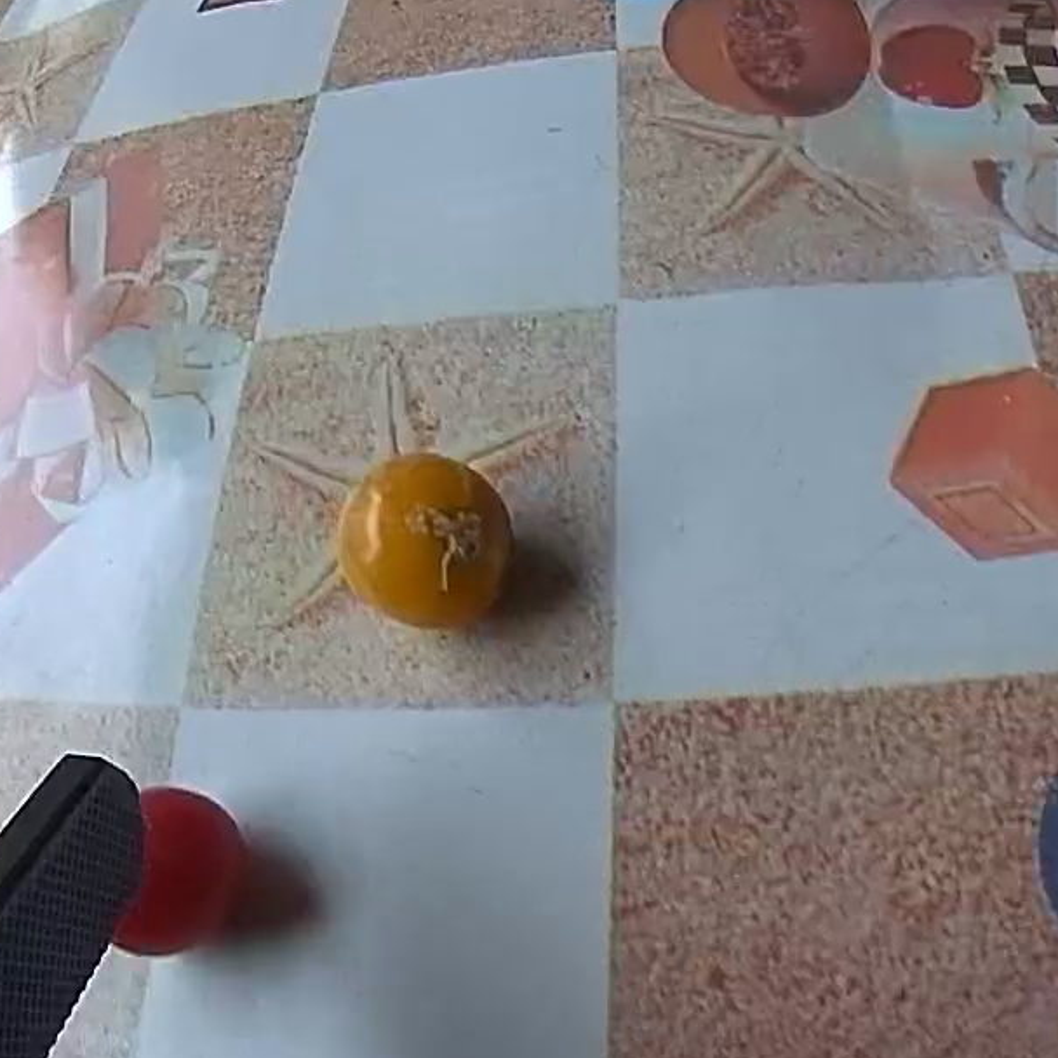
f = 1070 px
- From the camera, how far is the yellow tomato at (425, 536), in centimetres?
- The camera is 13.2 cm from the yellow tomato at (425, 536).
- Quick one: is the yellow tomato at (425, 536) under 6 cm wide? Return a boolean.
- True
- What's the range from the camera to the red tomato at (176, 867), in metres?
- Close to 0.118 m.
